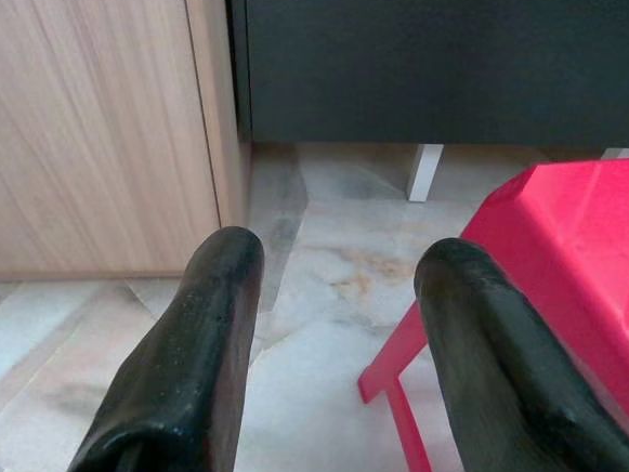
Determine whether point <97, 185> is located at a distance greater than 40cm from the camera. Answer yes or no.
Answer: Yes.
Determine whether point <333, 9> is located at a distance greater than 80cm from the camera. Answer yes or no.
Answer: No.
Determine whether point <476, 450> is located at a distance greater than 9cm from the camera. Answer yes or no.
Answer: No.
